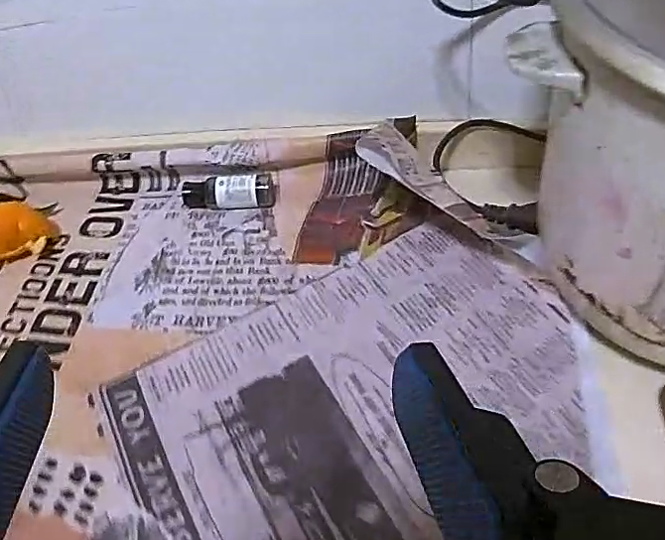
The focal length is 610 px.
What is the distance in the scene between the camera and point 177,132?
1.720 ft

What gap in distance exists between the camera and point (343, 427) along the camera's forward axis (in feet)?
1.187

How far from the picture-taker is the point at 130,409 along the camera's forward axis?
372mm

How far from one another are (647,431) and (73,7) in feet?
1.731

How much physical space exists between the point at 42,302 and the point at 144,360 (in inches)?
4.43

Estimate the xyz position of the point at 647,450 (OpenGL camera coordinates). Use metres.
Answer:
(0.198, -0.114, -0.331)

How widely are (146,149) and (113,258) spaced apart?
109 mm

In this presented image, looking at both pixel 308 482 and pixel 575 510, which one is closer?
pixel 575 510

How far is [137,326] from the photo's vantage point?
42.1 cm

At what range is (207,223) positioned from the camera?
0.497 meters

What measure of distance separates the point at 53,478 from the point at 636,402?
36.9 cm

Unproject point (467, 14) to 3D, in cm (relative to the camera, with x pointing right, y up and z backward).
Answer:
(11.3, 19.5, -44.1)

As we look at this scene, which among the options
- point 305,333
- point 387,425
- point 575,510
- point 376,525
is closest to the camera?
point 575,510

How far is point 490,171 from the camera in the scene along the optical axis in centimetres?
48.8

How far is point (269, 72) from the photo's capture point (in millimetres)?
483

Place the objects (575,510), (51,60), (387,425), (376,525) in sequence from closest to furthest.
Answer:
(575,510)
(376,525)
(387,425)
(51,60)

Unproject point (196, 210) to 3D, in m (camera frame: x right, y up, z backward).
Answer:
(-0.116, 0.050, -0.509)

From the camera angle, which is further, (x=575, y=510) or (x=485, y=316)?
(x=485, y=316)

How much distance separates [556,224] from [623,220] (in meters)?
0.069

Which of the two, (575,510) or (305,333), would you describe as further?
(305,333)

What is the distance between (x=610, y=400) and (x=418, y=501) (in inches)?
5.54

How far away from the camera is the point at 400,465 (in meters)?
0.342

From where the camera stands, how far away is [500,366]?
383 millimetres
